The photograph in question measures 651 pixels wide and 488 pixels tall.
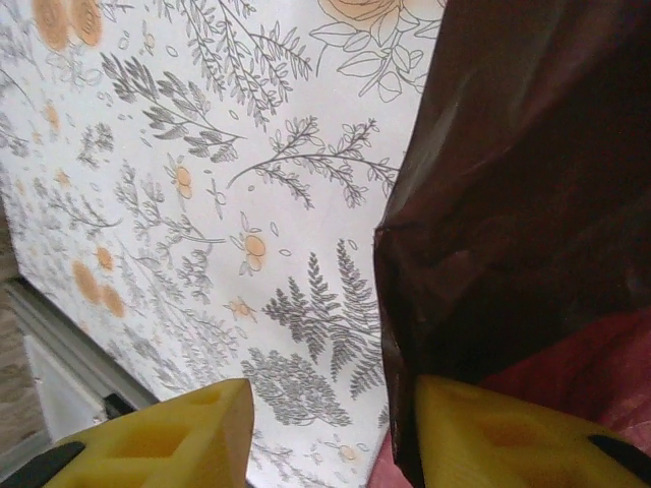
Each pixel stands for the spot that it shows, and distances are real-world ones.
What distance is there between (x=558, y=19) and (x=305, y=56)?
8.9cm

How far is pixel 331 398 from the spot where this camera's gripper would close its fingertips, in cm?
12.1

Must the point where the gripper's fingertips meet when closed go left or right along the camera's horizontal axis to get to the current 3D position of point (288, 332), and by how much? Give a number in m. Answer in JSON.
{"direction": "left", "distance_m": 0.022}

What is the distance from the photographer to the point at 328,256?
176mm

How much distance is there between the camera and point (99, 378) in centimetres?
40.2

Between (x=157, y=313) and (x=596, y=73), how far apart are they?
282 millimetres

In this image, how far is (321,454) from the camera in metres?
0.227

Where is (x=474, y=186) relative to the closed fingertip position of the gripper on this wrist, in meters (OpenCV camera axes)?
(0.034, -0.049, 0.002)

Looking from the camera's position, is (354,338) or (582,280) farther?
(354,338)

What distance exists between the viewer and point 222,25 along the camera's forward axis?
0.167m

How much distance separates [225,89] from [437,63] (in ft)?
0.345

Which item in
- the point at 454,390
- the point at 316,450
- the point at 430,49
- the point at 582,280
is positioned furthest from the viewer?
the point at 316,450

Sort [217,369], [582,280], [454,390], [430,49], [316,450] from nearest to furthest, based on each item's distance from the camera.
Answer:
1. [454,390]
2. [582,280]
3. [430,49]
4. [316,450]
5. [217,369]

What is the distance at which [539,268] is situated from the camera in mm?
105

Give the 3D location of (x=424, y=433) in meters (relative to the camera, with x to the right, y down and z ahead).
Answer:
(0.021, 0.041, 0.085)

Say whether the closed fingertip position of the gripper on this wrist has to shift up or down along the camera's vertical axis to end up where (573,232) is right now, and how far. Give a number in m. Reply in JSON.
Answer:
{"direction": "up", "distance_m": 0.038}

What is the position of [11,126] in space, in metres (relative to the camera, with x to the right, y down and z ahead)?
(-0.259, -0.096, 0.320)

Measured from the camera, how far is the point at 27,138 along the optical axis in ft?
1.017

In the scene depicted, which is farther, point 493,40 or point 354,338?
point 354,338

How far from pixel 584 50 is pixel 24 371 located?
69.9 cm

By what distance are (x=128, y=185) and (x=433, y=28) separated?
0.673ft

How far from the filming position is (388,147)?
0.143 meters

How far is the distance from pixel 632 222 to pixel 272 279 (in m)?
0.149

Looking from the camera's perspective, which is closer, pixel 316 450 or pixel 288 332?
pixel 288 332

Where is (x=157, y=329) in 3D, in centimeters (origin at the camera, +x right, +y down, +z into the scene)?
(-12.7, 6.4, 29.2)

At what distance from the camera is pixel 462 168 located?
3.70 inches

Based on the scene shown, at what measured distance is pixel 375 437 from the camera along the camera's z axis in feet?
0.645
